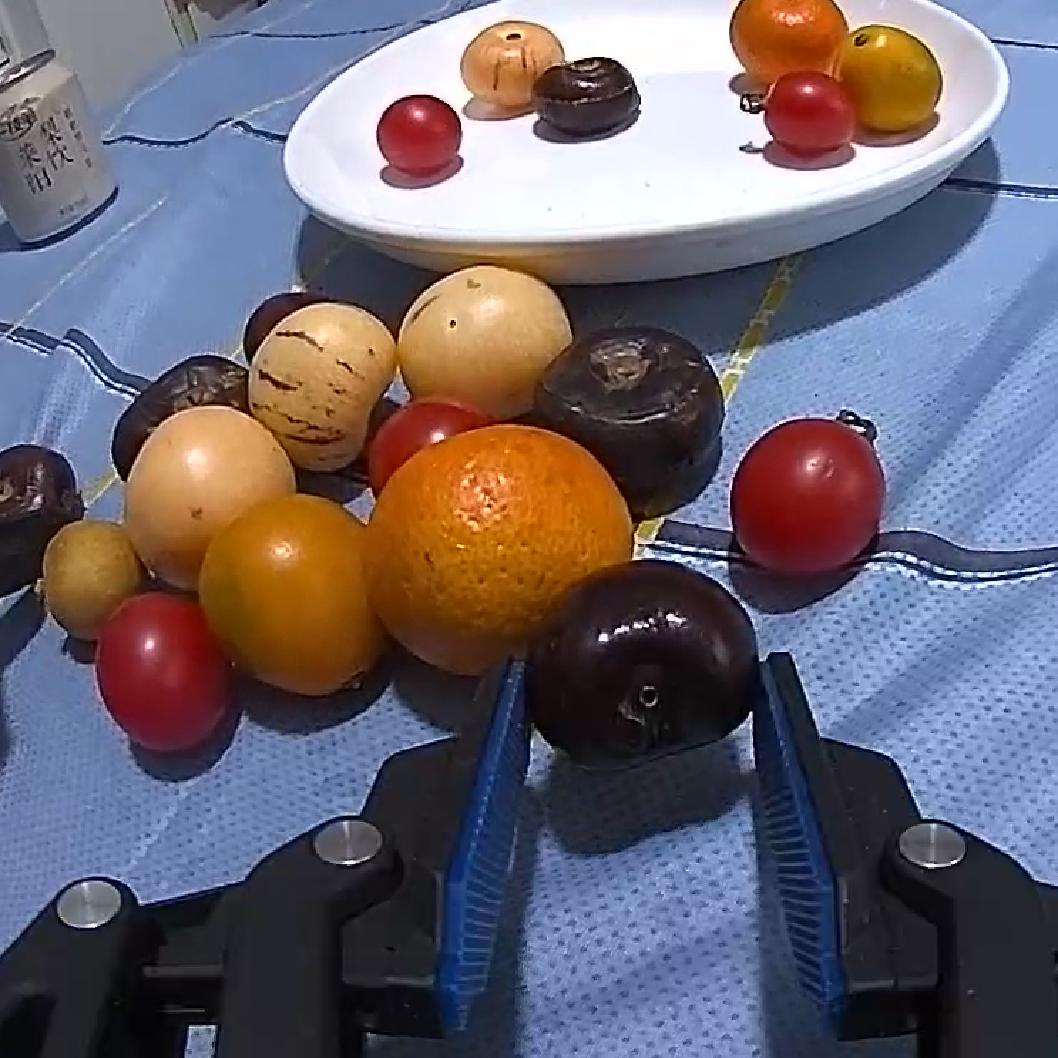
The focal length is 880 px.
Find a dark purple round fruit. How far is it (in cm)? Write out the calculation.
Position in the image: (642, 660)
Opposite edges: (525, 686), (755, 634)
Size in the image = √((755 - 525)² + (686 - 634)²) = 236 px
Real size ≈ 3.2 cm
Depth = focal length × real size / size in the image = 880 × 3.2 / 236 = 11.9 cm
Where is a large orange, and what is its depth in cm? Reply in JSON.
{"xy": [500, 550], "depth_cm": 13.4}
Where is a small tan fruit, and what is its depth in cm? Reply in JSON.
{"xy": [94, 578], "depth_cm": 16.7}
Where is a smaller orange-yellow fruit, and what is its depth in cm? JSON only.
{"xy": [291, 593], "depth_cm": 14.4}
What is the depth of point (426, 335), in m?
0.196
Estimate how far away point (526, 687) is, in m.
0.116
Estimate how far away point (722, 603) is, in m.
0.118
